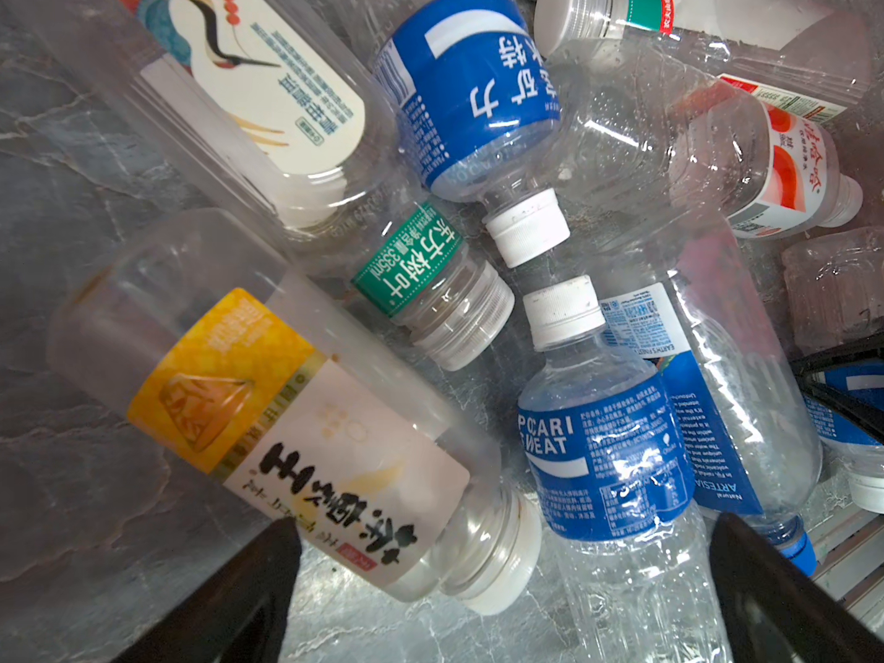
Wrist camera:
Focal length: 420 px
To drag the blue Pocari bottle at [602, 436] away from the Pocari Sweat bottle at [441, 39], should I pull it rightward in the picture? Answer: yes
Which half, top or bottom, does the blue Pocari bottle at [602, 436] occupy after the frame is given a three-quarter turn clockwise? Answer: top
